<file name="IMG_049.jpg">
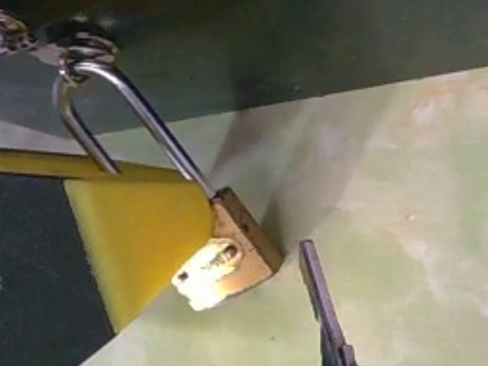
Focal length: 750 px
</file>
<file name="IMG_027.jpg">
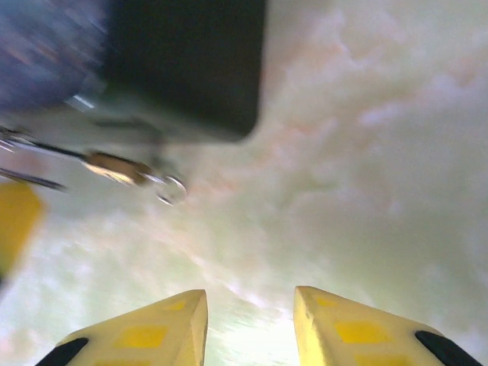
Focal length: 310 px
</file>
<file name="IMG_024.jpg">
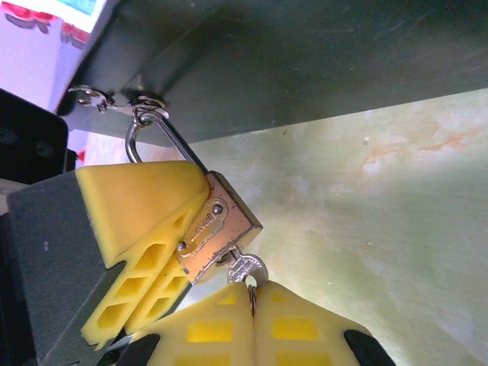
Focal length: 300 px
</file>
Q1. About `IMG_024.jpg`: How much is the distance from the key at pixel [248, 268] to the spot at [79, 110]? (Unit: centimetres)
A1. 12.1 cm.

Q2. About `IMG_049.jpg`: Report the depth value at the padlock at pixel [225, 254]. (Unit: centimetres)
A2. 19.8 cm.

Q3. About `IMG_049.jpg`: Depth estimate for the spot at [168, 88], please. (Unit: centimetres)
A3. 21.8 cm.

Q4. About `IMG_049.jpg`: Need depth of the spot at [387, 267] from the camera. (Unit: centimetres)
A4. 17.5 cm.

